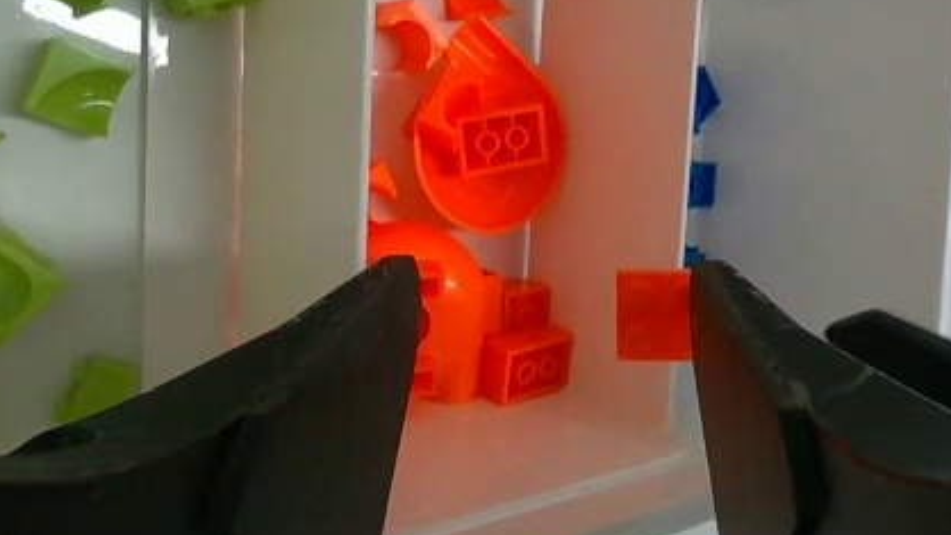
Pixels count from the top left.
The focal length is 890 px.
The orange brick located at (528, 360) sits 9 inches from the camera.
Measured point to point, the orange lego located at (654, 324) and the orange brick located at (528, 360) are 4 inches apart.
